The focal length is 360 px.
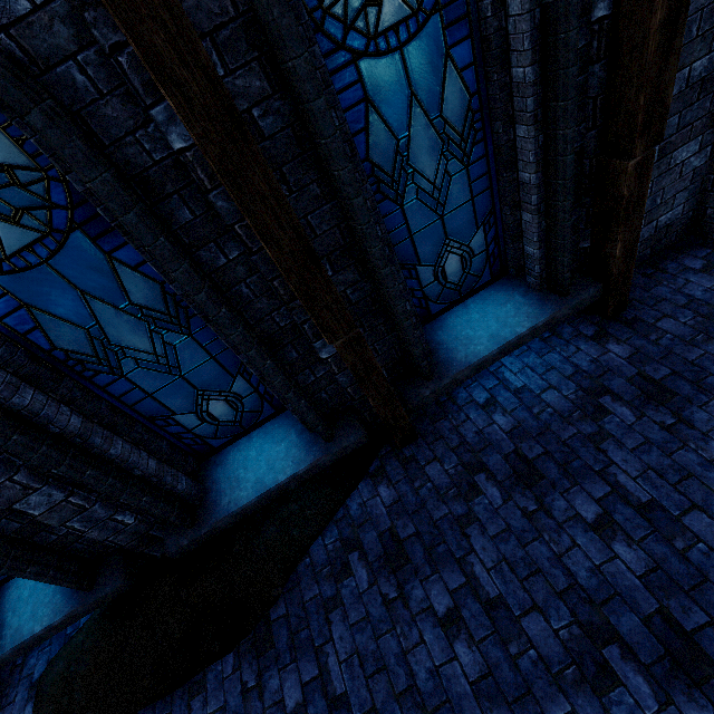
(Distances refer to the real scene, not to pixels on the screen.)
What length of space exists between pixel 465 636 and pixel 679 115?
5.05m

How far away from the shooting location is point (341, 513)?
3928mm

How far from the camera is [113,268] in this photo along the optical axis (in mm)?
2734

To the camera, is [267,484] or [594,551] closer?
[594,551]

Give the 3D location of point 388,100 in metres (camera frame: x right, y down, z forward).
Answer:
(0.25, -1.98, 2.76)

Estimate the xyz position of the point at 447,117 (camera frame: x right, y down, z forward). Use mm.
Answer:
(764, -2010, 2998)

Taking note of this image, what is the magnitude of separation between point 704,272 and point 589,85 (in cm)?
277

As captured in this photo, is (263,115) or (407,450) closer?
(263,115)

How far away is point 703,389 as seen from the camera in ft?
11.0

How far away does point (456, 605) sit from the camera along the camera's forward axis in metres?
3.02

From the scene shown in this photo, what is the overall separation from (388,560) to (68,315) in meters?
3.51

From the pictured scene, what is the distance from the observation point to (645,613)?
2.57 metres

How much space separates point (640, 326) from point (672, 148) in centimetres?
179

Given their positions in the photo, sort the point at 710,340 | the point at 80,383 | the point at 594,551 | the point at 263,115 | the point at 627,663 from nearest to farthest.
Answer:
the point at 263,115, the point at 627,663, the point at 594,551, the point at 80,383, the point at 710,340

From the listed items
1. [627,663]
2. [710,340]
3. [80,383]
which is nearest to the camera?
[627,663]

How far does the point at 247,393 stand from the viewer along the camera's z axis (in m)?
3.90

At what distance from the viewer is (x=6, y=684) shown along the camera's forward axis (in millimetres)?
4164

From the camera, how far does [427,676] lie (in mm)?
2801

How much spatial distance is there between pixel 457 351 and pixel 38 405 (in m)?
3.77

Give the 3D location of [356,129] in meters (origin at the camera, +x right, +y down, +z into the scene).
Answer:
(0.00, -1.78, 2.80)

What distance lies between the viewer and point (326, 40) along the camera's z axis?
242cm

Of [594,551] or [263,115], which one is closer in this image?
[263,115]

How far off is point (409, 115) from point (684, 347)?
3554mm
